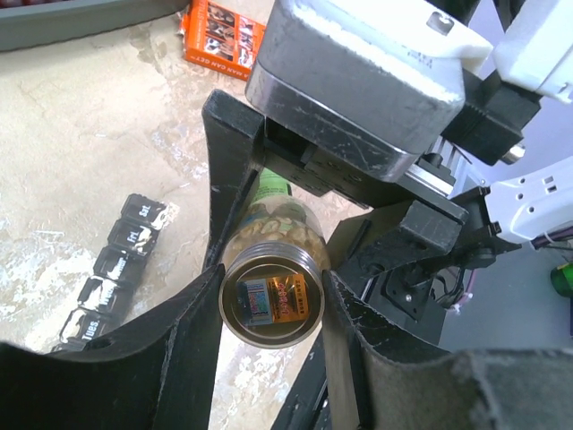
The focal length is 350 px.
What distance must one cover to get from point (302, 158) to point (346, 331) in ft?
0.303

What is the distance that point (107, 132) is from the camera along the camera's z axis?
0.368 metres

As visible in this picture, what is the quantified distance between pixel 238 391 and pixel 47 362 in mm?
341

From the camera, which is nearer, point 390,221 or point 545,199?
point 390,221

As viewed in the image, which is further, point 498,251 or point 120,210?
point 498,251

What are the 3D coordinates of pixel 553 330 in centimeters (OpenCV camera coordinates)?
(47.6, 20.4, 62.8)

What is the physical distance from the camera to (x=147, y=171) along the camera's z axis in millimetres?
375

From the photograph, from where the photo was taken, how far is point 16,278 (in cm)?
28.6

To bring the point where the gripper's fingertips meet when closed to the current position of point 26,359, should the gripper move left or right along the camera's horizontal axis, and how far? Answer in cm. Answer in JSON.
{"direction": "left", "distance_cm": 1.7}

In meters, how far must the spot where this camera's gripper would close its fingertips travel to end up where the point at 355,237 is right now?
0.043

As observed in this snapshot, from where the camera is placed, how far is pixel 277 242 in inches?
5.52

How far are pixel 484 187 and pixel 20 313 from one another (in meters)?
0.475

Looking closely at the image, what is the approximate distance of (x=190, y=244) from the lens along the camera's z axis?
36.9 centimetres

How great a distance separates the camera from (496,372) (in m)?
0.032

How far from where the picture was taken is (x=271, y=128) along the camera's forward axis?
0.534ft

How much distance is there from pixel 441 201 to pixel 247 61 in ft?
1.375

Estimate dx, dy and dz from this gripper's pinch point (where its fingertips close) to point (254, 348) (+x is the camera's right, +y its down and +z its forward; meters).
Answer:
(-0.031, 0.112, 0.214)

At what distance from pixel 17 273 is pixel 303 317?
0.304m

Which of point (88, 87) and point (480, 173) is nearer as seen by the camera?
point (88, 87)

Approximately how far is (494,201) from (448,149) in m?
0.323

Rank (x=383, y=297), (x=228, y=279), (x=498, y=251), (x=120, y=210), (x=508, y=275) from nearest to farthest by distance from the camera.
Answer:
(x=228, y=279) → (x=120, y=210) → (x=498, y=251) → (x=383, y=297) → (x=508, y=275)

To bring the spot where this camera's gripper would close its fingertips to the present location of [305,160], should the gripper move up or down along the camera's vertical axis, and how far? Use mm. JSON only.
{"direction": "up", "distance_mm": 50}

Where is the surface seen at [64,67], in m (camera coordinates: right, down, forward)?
(-0.244, -0.161, 0.370)

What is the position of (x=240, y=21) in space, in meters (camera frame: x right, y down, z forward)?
(-0.074, -0.280, 0.496)

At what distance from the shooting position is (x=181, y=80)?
440mm

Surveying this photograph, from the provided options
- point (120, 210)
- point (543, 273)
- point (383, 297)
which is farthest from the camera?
point (543, 273)

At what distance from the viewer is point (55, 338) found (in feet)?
0.931
